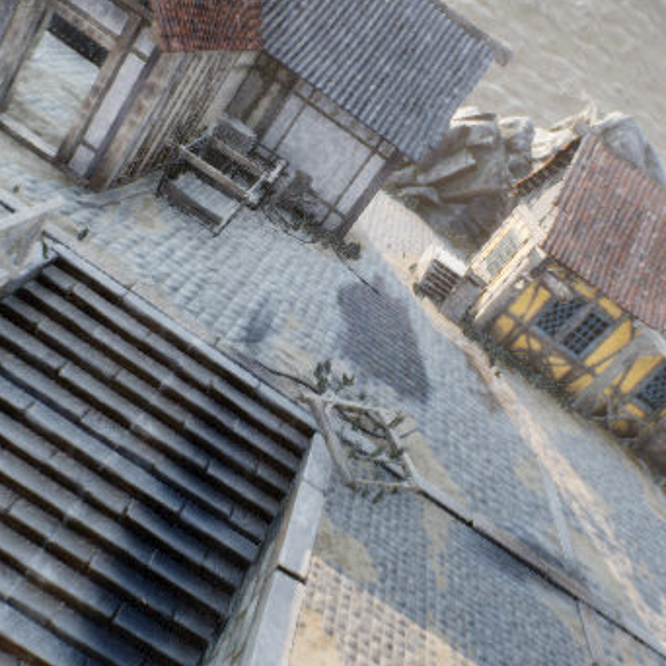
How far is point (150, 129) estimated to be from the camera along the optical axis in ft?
34.0

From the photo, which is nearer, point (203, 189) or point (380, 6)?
point (203, 189)

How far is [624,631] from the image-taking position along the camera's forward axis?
10207mm

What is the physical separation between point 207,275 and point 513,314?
879 centimetres

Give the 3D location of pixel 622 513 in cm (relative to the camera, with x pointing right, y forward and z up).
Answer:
(598, 1357, -359)

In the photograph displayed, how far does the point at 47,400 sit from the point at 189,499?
7.14 ft

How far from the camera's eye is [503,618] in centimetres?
873

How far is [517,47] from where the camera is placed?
7449cm

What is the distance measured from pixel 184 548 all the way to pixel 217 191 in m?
7.58

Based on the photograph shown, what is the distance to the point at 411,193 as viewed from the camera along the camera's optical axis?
23569 millimetres

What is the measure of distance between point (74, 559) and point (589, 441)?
12185mm

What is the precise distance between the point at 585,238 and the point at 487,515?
26.8ft

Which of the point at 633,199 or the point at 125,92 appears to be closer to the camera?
the point at 125,92

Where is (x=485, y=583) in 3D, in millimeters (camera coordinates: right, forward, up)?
(2071, 9046, -3281)

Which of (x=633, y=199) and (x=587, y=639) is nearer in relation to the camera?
(x=587, y=639)

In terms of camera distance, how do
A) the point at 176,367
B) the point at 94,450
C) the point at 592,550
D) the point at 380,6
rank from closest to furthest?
the point at 94,450 → the point at 176,367 → the point at 592,550 → the point at 380,6

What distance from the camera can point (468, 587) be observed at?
345 inches

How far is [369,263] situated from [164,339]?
7.93 meters

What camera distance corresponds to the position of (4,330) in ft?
26.4

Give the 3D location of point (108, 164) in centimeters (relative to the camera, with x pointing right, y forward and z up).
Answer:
(-372, 1002, 283)

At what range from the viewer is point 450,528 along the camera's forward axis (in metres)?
9.48

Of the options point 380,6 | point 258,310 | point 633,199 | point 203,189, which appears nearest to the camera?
point 258,310

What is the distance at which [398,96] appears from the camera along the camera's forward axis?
13.6 meters
